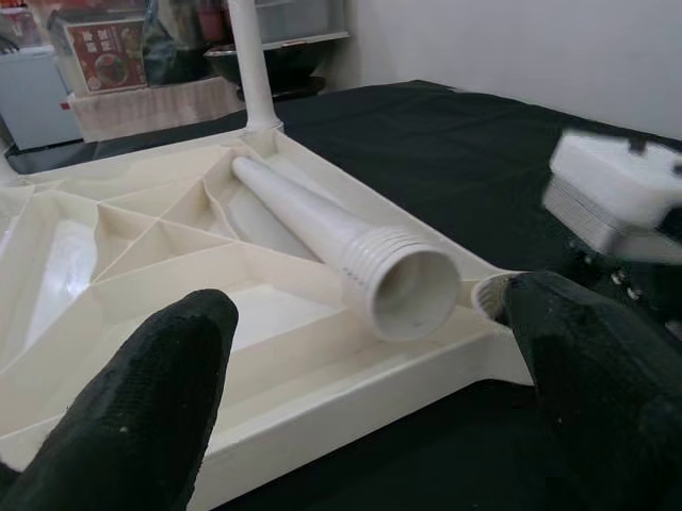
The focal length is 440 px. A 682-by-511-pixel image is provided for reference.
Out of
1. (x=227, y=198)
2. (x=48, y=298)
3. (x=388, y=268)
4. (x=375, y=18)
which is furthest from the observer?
(x=375, y=18)

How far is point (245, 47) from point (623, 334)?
540 millimetres

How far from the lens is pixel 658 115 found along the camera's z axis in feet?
1.752

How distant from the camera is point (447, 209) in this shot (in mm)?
388

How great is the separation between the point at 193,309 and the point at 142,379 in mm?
21

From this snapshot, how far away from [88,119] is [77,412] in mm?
1444

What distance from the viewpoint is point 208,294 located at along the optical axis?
9.4 cm

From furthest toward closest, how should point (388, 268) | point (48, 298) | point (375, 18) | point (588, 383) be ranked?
point (375, 18) > point (48, 298) > point (388, 268) > point (588, 383)

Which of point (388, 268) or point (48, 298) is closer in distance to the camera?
point (388, 268)

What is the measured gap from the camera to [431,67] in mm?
875

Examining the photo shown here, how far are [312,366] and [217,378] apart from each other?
0.136 metres

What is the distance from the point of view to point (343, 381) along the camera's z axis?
0.209m

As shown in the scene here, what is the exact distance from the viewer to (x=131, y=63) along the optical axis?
1240 mm

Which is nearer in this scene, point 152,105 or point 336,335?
point 336,335

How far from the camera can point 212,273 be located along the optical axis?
10.45 inches

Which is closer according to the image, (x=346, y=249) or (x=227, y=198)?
(x=346, y=249)

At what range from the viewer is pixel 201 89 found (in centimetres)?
132.1

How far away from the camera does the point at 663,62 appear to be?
0.514 m

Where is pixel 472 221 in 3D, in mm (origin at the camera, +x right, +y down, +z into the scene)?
(106, -28, 364)

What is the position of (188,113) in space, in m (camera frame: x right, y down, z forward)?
(-0.483, -0.439, 1.338)

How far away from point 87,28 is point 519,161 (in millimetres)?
1237

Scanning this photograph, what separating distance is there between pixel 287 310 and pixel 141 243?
0.358 ft

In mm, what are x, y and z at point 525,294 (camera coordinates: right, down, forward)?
(38, 8, 92)
